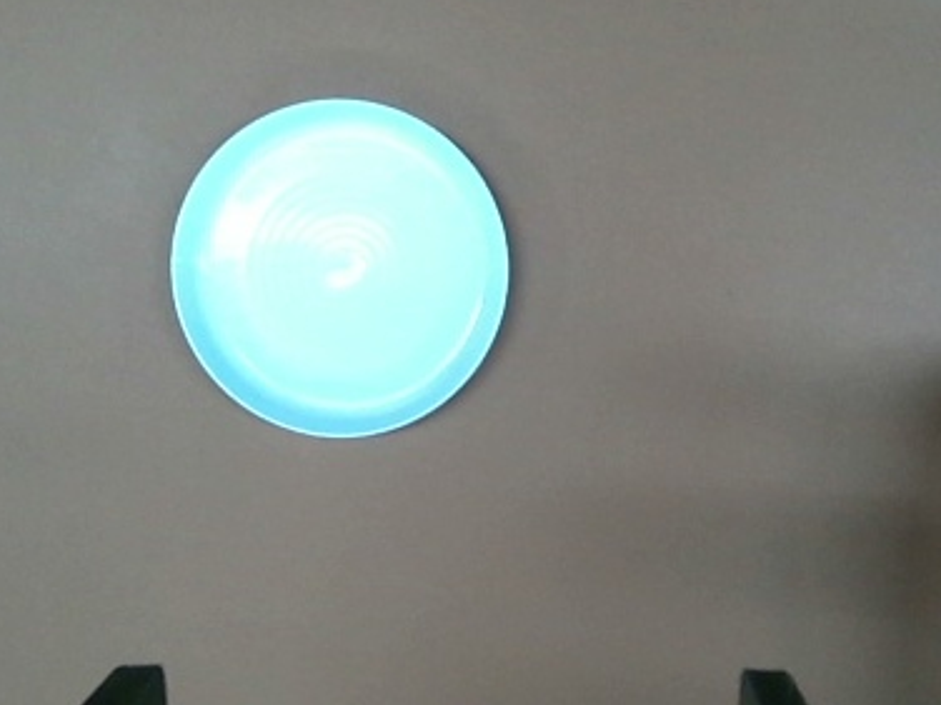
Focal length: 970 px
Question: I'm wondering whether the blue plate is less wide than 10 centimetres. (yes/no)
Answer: no

